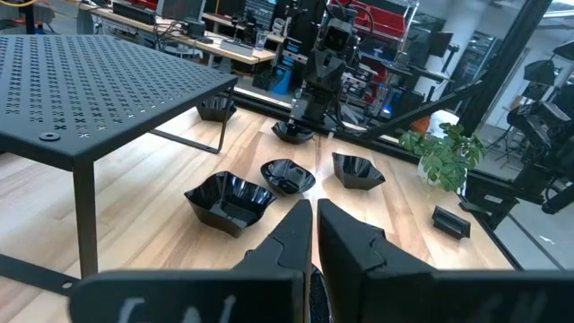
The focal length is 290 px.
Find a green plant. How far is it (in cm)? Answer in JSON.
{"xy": [451, 153], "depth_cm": 59.7}
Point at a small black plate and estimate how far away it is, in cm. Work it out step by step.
Position in the image: (290, 178)
Endpoints: (265, 163), (306, 189)
Apparent span = √((306 − 265)² + (189 − 163)²) = 49 px
True span ≈ 7.8 cm
Depth = focal length × true span ÷ apparent span = 290 × 7.8 ÷ 49 = 46.2 cm
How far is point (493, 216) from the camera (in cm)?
76.3
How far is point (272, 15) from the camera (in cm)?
404.3
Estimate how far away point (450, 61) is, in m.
3.75
